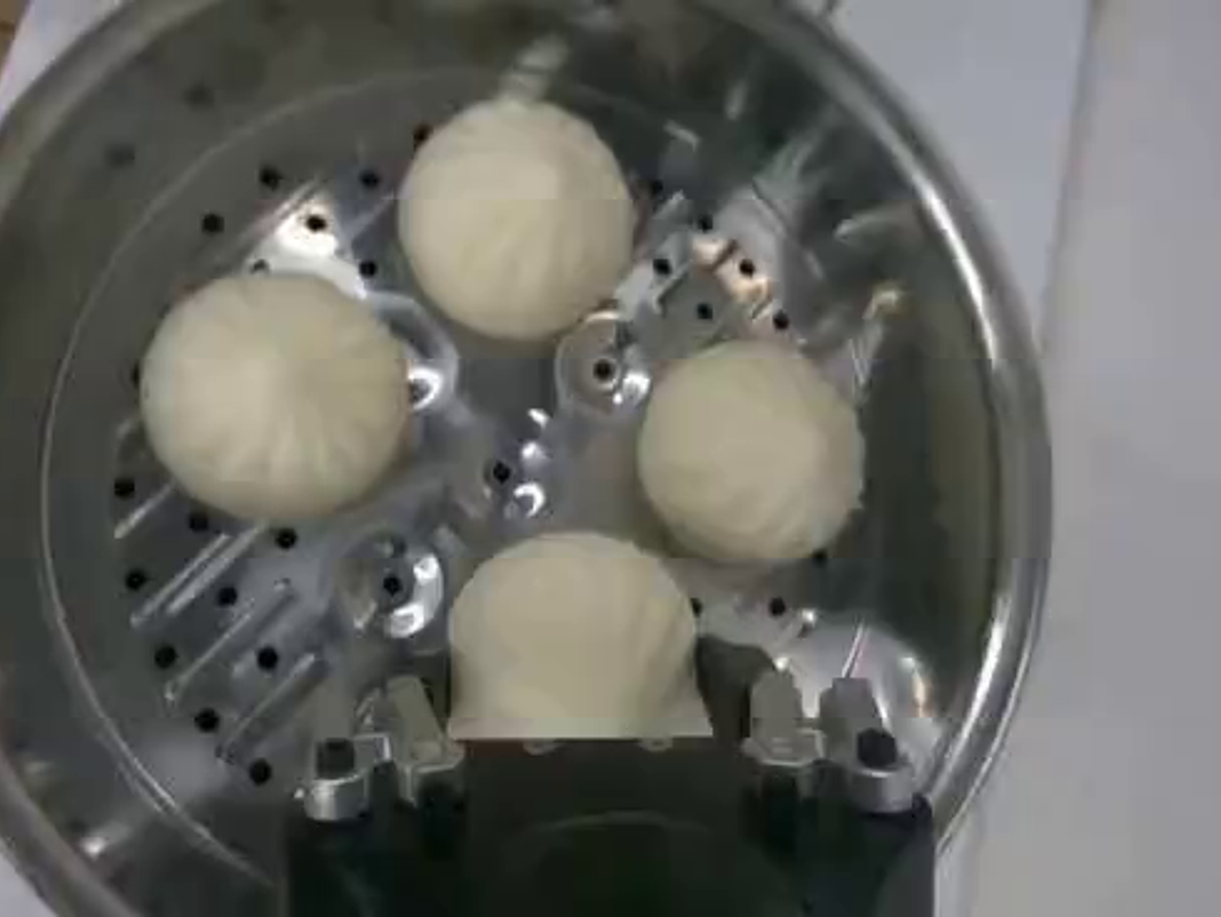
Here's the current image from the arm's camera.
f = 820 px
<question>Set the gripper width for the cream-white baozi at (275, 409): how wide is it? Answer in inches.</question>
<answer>It measures about 2.8in.</answer>
